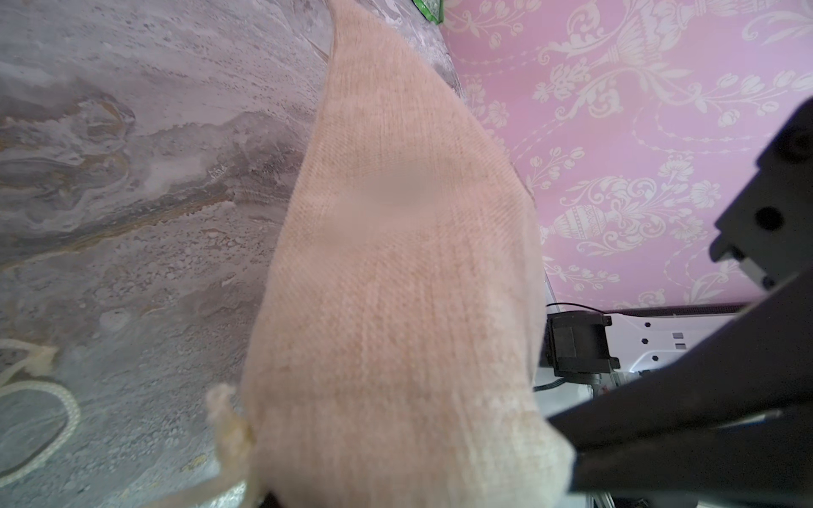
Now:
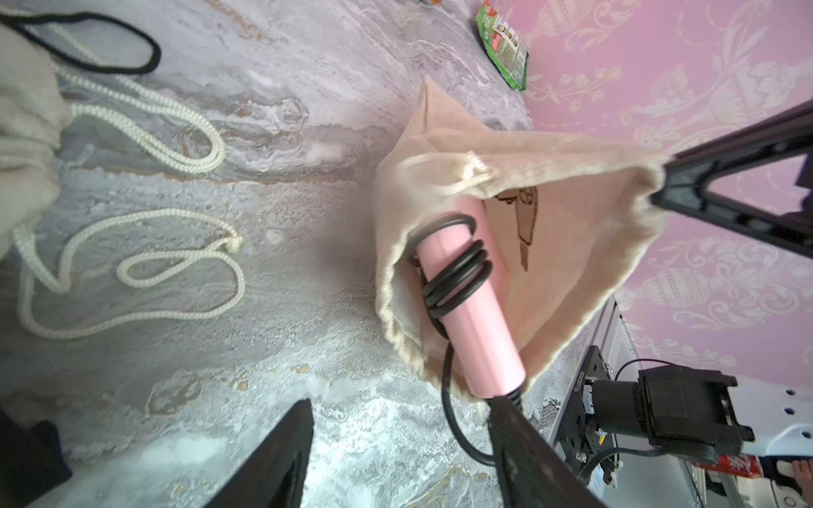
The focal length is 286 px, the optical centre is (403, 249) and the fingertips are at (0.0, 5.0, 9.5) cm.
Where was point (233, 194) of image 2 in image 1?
[19, 283]
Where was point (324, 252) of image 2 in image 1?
[198, 310]
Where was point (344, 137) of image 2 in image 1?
[202, 140]
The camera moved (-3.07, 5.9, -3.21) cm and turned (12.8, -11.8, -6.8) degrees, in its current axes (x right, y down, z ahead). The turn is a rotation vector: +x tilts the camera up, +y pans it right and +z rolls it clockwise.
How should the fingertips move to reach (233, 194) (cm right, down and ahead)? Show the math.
In image 1: (19, 283)
Lens distortion: small
Corrected for the turn = (19, 283) rotated by (-12.8, 11.8, 6.8) degrees = (137, 301)
Disparity in y = 301 - 194 = 107 px
Pixels from centre = 301 - 249 = 52 px
Depth = (focal length * move down - pixels from centre * move ahead) / disparity = (286 * 5.9 - 52 * (-3.21)) / 107 = (1687.4 - (-166.92)) / 107 = 1854.32 / 107 = 17.3 cm
Right of the camera ~ -10.3 cm
Down from the camera ~ -3.2 cm
From the fingertips = (right, down, depth) - fingertips = (-10.3, -3.2, 17.3) - (0.0, 5.0, 9.5) = (-10.3, -8.2, 7.8) cm
Would closing now pinch that exact spot? no
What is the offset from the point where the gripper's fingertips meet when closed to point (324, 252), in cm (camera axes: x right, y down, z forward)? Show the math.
In image 1: (198, 310)
Lens distortion: small
Corrected for the turn = (198, 310) rotated by (-12.8, 11.8, 6.8) degrees = (259, 349)
Disparity in y = 349 - 252 = 97 px
Pixels from centre = 349 - 249 = 100 px
Depth = (focal length * move down - pixels from centre * move ahead) / disparity = (286 * 5.9 - 100 * (-3.21)) / 97 = (1687.4 - (-321)) / 97 = 2008.4 / 97 = 20.7 cm
Right of the camera = (x - centre x) * depth / focal length = (324 - 403) * 20.7 / 286 = -5.7 cm
Down from the camera = (y - centre y) * depth / focal length = (252 - 249) * 20.7 / 286 = 0.2 cm
From the fingertips = (right, down, depth) - fingertips = (-5.7, 0.2, 20.7) - (0.0, 5.0, 9.5) = (-5.7, -4.8, 11.2) cm
Would closing now pinch that exact spot? no
